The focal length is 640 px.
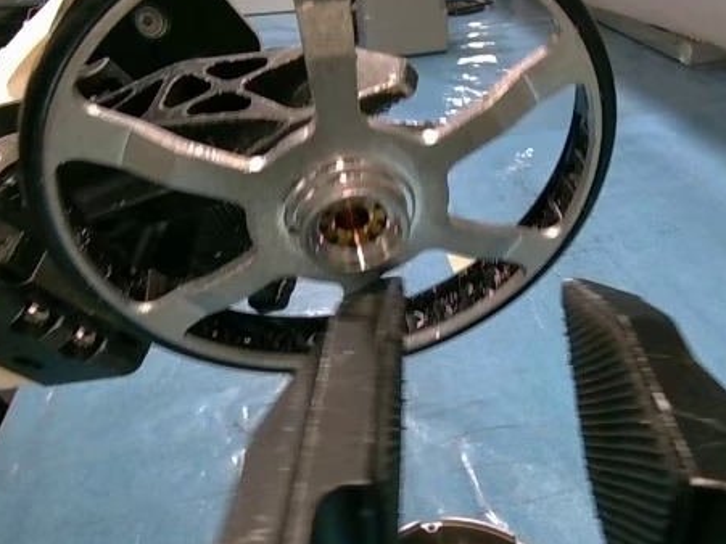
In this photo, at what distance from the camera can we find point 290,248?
0.094 metres

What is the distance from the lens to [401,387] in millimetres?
75

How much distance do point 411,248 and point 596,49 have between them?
40 millimetres

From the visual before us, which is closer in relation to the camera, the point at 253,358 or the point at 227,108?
the point at 227,108

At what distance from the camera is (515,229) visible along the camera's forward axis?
10.2cm

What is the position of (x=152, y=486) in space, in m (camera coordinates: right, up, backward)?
(-0.099, -0.102, -0.312)

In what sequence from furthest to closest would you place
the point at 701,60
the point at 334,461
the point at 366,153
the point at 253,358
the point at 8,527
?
the point at 701,60
the point at 8,527
the point at 253,358
the point at 366,153
the point at 334,461

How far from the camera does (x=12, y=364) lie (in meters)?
0.129

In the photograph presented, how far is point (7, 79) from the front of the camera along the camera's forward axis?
0.477 ft

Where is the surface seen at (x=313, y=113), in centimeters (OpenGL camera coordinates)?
(-0.7, 2.2, -8.7)

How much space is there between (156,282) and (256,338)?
2.1cm

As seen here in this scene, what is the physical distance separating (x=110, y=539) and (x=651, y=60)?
2.706 feet

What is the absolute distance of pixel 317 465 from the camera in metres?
0.063

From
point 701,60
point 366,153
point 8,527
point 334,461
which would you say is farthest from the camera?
point 701,60

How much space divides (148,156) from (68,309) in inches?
1.89

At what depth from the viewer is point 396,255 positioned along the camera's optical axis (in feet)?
0.320

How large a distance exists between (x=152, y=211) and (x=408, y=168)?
0.140ft

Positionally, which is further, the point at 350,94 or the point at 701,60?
the point at 701,60

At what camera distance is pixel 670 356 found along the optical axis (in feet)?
0.241

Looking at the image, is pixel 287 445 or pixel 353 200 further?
pixel 353 200

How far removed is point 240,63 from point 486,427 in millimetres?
262

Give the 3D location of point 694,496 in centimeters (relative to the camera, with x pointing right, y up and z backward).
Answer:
(3.2, -2.2, -5.9)

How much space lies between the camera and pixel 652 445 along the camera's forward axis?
6.5 centimetres
